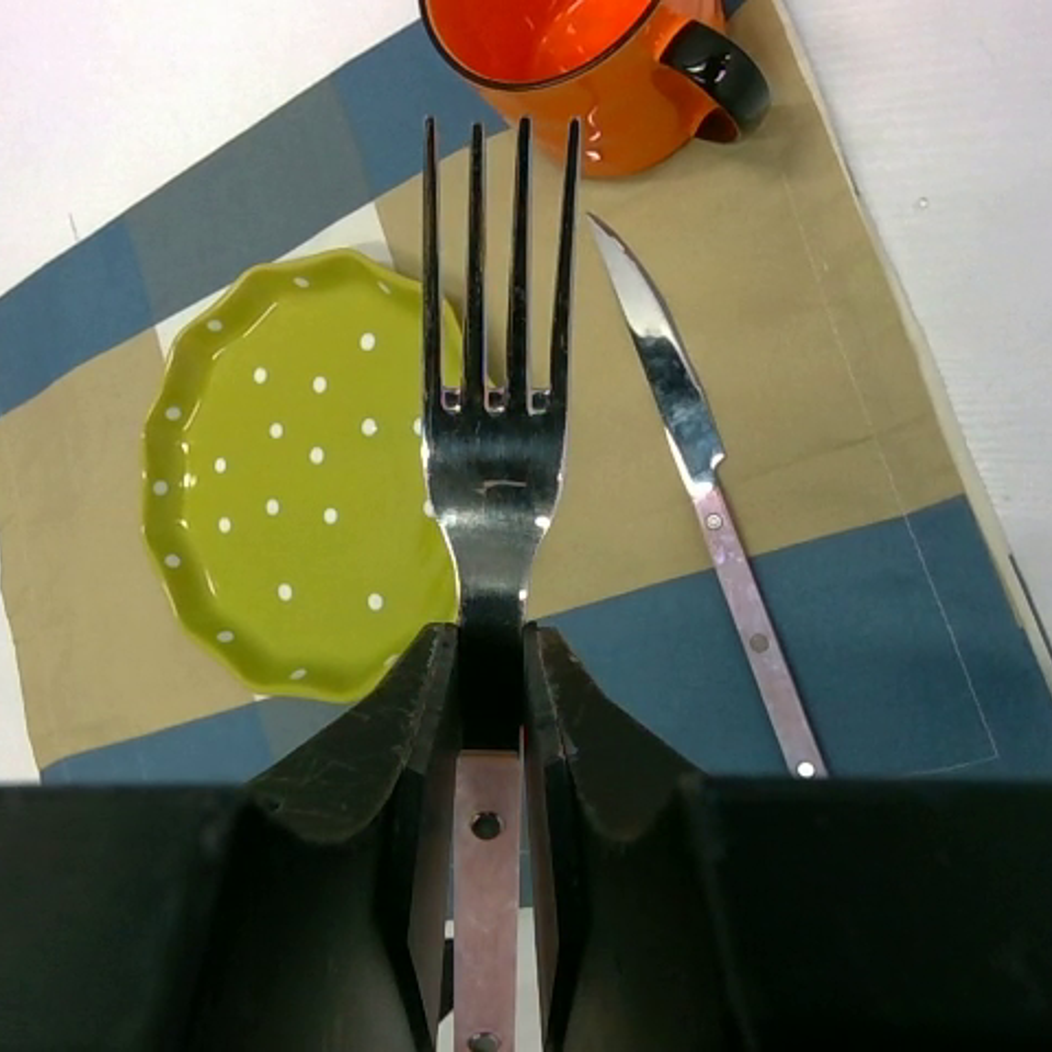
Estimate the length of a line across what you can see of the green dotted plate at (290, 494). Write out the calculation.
Real span ≈ 19.2 cm
Opposite edges: (265, 263), (314, 696)
Span in the image = sqrt((314 - 265)^2 + (696 - 263)^2) = 436 px
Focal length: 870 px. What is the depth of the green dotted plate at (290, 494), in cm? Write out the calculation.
Depth = focal length * real span / span in the image = 870 * 19.2 / 436 = 38.3 cm
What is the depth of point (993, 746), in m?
0.28
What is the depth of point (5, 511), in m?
0.48
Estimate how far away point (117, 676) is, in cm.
44.6
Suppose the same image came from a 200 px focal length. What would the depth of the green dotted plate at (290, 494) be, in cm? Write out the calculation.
Depth = focal length * real span / span in the image = 200 * 19.2 / 436 = 8.8 cm
